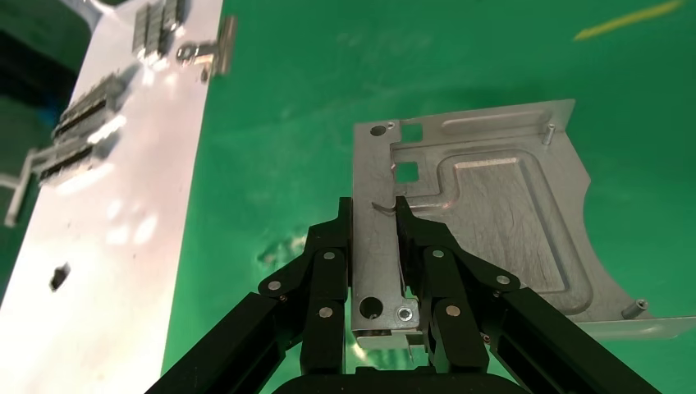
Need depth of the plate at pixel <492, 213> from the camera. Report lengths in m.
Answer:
0.177 m
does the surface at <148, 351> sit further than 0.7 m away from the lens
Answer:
no
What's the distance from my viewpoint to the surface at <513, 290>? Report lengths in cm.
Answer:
10.2 cm
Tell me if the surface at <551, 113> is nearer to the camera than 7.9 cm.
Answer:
no
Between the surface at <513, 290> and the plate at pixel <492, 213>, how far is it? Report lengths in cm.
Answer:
8.2 cm
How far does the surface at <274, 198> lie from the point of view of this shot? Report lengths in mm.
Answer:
262 mm
